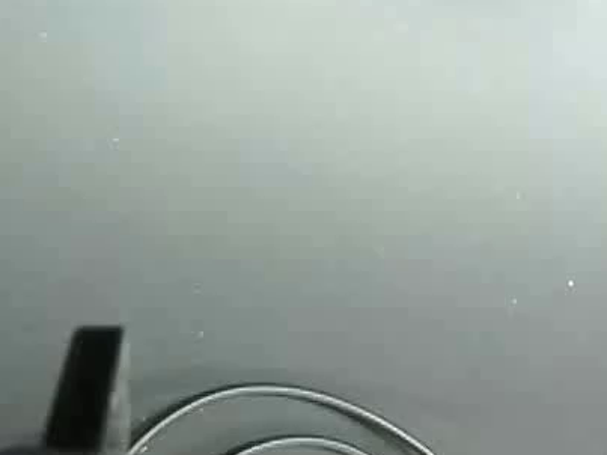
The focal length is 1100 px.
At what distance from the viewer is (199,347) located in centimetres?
45.1

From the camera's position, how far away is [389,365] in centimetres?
48.1

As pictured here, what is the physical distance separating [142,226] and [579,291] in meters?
0.205

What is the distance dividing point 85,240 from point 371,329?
0.130 m

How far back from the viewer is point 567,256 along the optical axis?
0.509 meters

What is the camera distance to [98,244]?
434 mm

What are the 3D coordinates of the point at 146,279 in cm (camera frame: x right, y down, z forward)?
(-6.4, 2.1, 44.2)

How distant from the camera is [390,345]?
0.481m

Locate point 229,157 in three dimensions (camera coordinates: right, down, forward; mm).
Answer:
(-31, -29, 450)

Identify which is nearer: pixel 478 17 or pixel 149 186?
pixel 149 186

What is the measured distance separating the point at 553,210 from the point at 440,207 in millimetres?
56

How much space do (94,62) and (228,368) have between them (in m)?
0.136

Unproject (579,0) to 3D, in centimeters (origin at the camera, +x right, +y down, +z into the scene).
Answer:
(12.1, -10.0, 50.2)

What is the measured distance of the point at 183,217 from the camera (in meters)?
0.445

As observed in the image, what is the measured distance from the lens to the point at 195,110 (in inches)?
17.48

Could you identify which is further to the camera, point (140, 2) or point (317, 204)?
point (317, 204)

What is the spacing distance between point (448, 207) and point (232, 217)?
3.84 inches

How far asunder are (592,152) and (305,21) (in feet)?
0.486

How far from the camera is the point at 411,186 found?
0.480 m

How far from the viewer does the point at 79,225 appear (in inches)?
16.95
